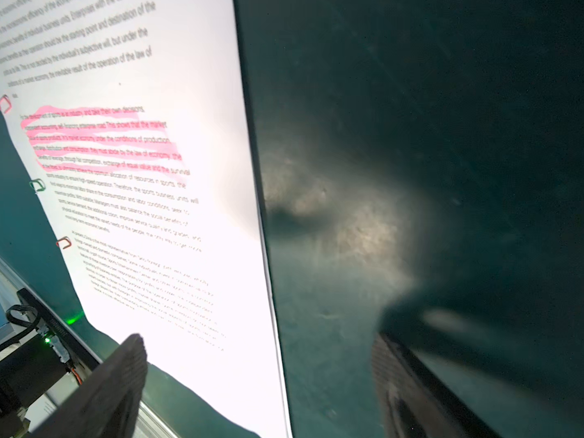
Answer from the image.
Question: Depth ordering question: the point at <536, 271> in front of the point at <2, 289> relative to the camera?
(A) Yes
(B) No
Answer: (A)

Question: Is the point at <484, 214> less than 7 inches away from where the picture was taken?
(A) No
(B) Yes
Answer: (B)

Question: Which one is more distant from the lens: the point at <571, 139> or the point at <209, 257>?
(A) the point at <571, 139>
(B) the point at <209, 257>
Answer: (B)

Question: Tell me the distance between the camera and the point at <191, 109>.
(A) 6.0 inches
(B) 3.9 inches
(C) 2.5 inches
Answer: (B)

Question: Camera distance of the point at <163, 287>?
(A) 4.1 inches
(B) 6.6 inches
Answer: (B)

